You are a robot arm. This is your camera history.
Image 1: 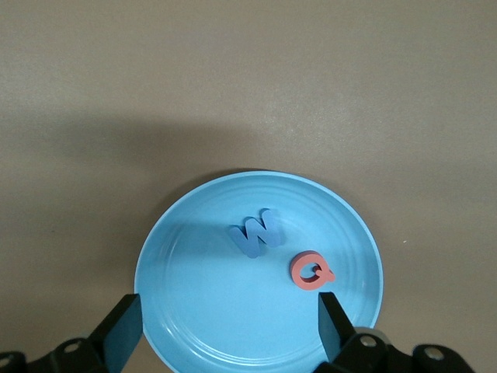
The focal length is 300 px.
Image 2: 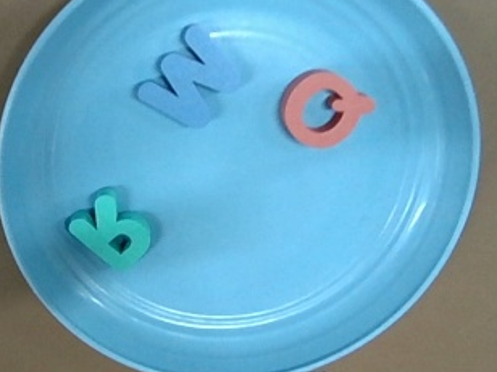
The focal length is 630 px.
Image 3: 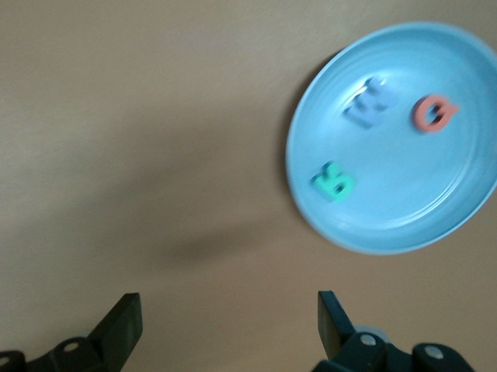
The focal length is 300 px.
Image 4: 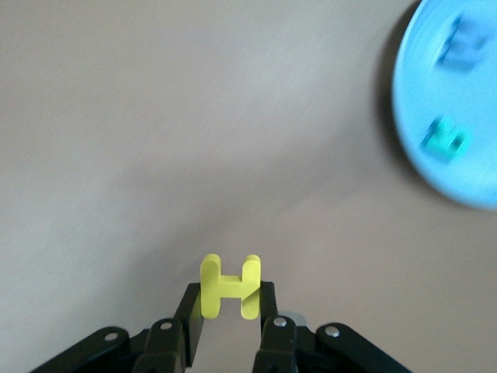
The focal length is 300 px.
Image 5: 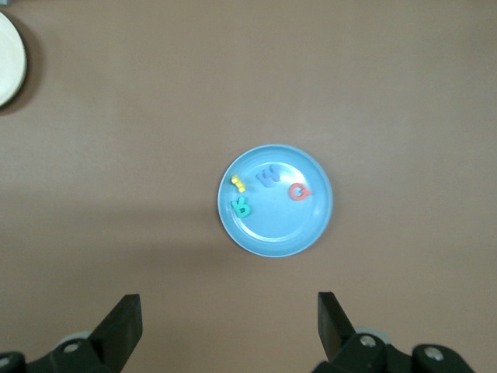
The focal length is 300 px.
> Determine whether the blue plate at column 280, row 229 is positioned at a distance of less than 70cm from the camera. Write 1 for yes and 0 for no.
1
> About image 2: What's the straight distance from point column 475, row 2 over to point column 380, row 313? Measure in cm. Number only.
14.1
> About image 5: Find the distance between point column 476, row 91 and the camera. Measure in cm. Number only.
52.3
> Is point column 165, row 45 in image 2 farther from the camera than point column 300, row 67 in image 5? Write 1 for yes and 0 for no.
0
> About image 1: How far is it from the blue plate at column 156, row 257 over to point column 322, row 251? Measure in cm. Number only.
13.7
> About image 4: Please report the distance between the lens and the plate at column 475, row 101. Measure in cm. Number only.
24.8
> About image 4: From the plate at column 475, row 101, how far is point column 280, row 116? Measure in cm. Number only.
16.4
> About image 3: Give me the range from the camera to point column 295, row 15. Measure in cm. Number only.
24.4
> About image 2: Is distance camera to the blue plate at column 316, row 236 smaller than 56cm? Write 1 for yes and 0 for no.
1
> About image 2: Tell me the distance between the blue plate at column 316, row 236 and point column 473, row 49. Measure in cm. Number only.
10.5
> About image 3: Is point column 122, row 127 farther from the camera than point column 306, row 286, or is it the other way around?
point column 306, row 286
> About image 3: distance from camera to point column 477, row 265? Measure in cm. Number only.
32.3
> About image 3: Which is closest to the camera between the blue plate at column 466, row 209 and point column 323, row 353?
blue plate at column 466, row 209
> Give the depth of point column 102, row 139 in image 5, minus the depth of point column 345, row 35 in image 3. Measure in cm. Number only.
31.4
